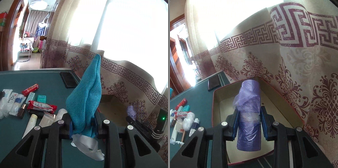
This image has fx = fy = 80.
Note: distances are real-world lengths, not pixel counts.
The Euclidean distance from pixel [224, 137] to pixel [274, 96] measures 191 millimeters.
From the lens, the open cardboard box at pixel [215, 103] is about 225 millimeters away.
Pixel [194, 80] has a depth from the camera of 2661 millimeters.
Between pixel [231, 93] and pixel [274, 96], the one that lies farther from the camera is pixel [231, 93].
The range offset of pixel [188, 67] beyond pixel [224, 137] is 2273 millimeters.
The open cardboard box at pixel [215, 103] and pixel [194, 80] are 3398 millimeters apart.
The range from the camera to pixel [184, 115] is 219 millimeters.
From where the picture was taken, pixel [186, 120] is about 179 millimeters away.
